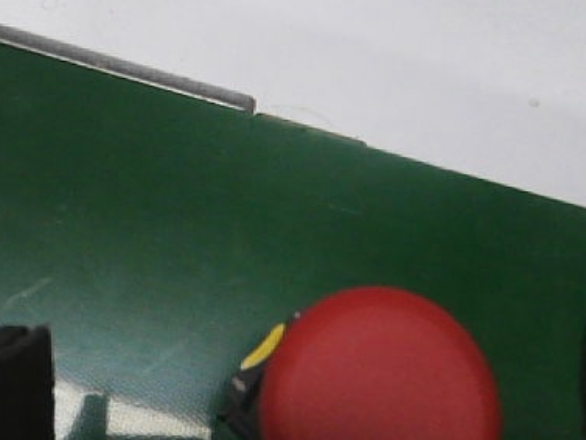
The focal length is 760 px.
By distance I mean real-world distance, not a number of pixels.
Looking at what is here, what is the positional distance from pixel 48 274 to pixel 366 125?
142 mm

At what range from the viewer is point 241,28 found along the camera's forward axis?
29.6 centimetres

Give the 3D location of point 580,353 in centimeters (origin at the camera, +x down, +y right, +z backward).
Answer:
(3.6, 7.7, -20.4)

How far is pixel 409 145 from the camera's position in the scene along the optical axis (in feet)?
0.953

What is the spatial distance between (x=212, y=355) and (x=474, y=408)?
0.087 m

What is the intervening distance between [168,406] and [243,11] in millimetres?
170

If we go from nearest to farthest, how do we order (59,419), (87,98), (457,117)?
(59,419) → (87,98) → (457,117)

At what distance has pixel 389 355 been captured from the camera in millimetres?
120

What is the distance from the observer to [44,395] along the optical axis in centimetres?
10.7

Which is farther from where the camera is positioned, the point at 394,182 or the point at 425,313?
the point at 394,182

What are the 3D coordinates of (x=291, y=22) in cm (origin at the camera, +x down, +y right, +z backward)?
(-7.8, -0.1, -30.0)

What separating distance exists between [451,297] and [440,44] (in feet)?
0.459

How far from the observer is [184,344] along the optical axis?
19.1 centimetres

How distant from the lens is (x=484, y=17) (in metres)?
0.314

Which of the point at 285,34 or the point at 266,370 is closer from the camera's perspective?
the point at 266,370

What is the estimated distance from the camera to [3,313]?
0.617 ft

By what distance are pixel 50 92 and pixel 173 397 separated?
0.283 feet

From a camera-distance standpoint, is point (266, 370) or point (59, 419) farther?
point (59, 419)

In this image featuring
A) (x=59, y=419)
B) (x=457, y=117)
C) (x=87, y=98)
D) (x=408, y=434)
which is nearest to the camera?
(x=408, y=434)

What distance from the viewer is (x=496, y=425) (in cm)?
12.1

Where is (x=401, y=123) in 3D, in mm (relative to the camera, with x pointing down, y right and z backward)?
(-37, 42, -293)

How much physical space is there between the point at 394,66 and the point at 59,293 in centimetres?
16.7

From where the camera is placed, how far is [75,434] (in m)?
0.182
